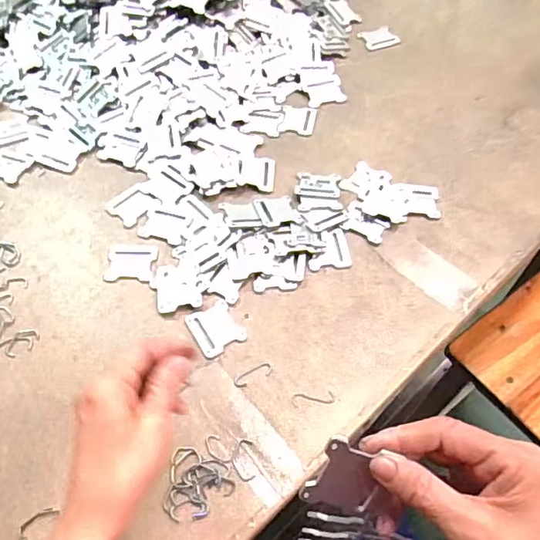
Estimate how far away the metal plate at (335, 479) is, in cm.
28.3
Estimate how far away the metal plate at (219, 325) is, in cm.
50.8
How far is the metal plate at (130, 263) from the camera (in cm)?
54.9
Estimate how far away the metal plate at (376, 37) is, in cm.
76.3
